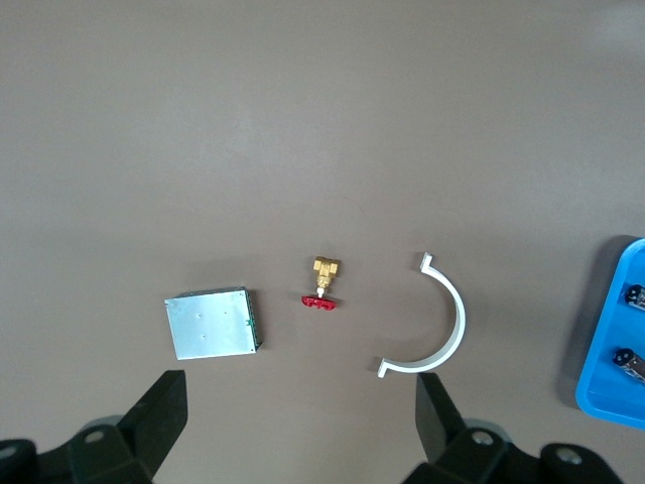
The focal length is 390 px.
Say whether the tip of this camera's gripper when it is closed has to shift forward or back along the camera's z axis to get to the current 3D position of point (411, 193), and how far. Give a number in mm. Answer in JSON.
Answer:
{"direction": "forward", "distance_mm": 402}

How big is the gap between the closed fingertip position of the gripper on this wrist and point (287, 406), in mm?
515

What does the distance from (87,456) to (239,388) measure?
0.58 metres

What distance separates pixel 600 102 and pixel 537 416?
1.511ft

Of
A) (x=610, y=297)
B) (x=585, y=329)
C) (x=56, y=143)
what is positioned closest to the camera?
(x=610, y=297)

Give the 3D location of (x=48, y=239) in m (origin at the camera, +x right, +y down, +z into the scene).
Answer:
(-0.462, -0.011, 0.645)

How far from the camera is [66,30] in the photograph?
0.59 meters

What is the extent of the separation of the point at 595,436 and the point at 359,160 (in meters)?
0.54

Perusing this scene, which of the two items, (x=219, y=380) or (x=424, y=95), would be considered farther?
(x=219, y=380)

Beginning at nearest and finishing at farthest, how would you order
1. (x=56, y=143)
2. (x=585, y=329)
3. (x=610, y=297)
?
(x=610, y=297) < (x=585, y=329) < (x=56, y=143)

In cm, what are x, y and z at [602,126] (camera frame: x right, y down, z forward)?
(37.4, -16.2, 52.3)

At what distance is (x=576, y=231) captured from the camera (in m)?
0.55

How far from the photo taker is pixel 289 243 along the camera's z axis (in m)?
0.60

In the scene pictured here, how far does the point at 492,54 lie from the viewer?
528mm

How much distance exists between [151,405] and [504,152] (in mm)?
550

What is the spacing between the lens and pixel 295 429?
0.64 metres

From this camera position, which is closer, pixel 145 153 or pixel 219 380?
pixel 145 153

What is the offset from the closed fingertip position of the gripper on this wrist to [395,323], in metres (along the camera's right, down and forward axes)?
(0.117, 0.055, 0.431)

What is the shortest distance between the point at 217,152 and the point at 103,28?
0.25m

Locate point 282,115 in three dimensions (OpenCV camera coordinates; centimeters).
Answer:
(-6.3, -19.2, 57.3)

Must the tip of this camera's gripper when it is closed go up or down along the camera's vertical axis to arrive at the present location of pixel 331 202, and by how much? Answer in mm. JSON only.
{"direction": "up", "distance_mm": 128}

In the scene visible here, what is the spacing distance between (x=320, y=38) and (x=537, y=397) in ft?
2.03

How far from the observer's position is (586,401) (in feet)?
1.79

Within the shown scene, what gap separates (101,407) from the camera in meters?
0.68

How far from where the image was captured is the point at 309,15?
0.55m

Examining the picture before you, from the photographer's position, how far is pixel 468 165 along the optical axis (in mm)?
552
